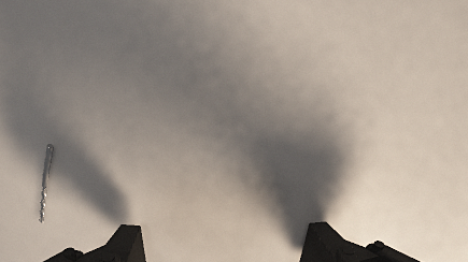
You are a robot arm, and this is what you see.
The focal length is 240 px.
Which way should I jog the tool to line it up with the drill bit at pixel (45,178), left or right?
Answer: Left
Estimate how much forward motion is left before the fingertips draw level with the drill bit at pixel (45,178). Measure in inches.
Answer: Approx. 0.4 inches
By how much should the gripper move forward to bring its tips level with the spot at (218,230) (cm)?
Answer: Approx. 0.7 centimetres
